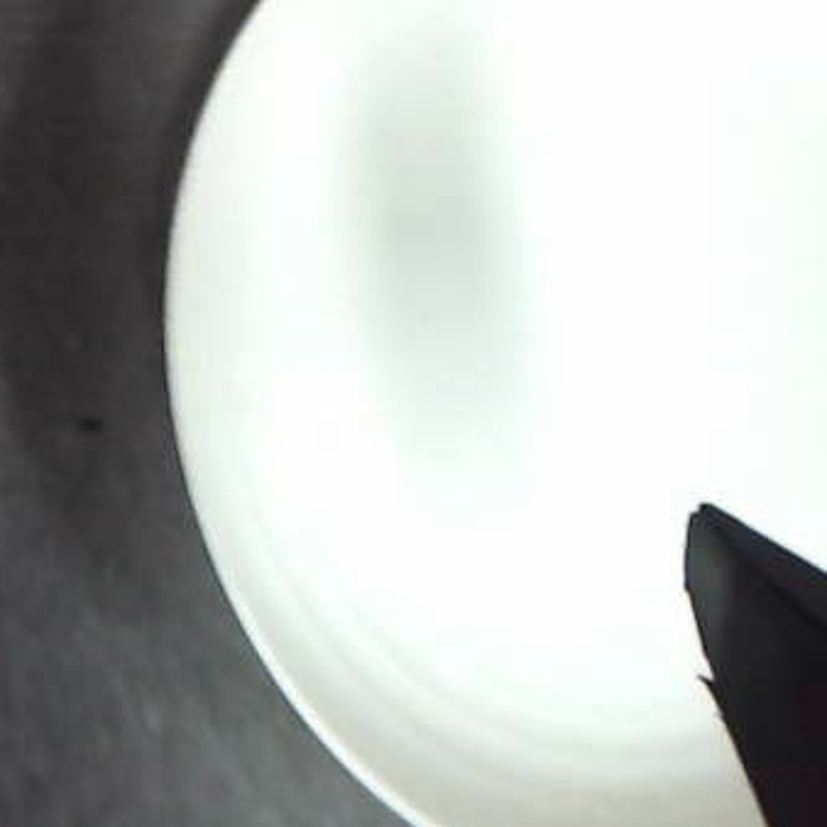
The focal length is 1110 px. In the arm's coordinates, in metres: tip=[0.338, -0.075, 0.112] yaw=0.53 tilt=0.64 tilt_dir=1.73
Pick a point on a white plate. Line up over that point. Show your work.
White plate: at (625, 189)
Spot straight below the gripper: (239, 541)
Gap right in the picture ≈ 0.087 m
Gap up in the picture ≈ 0.074 m
Picture right, in the arm's axes = (cos(yaw), sin(yaw)) = (cos(0.53), sin(0.53)) = (0.863, 0.506)
Picture up, in the arm's axes = (-sin(yaw), cos(yaw)) = (-0.506, 0.863)
Move = gap right × picture right + gap up × picture up = 0.087 × (0.863, 0.506) + 0.074 × (-0.506, 0.863) = (0.038, 0.108) m
New position = tip + move = (0.338, -0.075) + (0.038, 0.108) = (0.376, 0.033) m
Distance to move = √(0.038² + 0.108²) = 0.114 m
Lined up before the move (within 0.02 m)? 0.114 ≥ 0.02, so no
